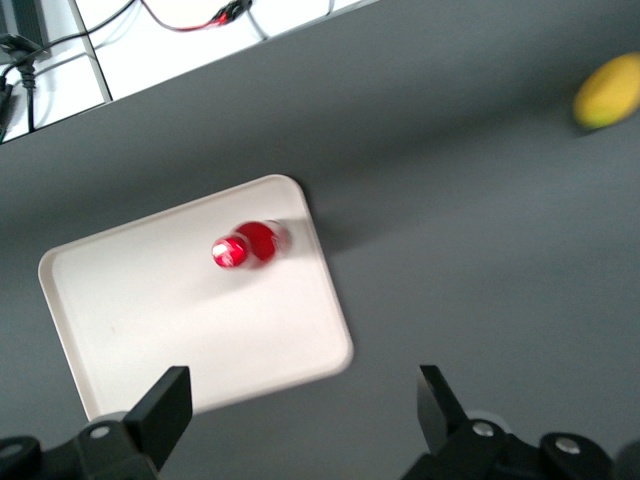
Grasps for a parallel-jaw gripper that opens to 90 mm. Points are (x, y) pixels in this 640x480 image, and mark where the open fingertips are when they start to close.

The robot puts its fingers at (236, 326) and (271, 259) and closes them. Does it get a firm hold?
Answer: No

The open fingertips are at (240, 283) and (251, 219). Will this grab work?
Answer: Yes

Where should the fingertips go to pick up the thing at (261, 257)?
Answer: [[238, 218], [255, 274]]

